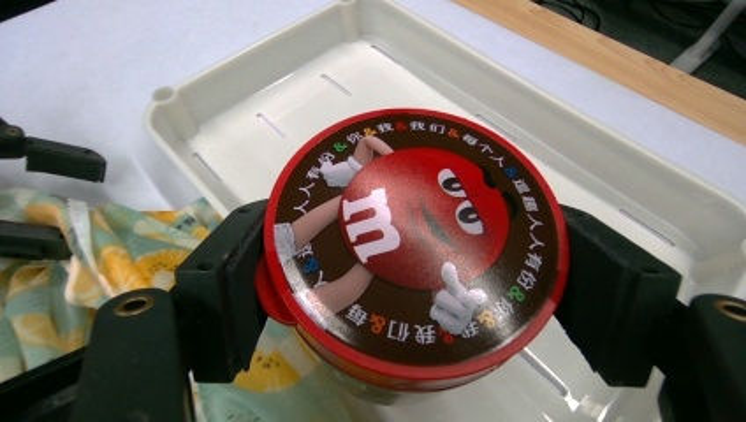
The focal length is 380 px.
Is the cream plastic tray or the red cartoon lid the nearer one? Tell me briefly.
Looks like the red cartoon lid.

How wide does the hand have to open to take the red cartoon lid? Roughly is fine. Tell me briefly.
68 millimetres wide.

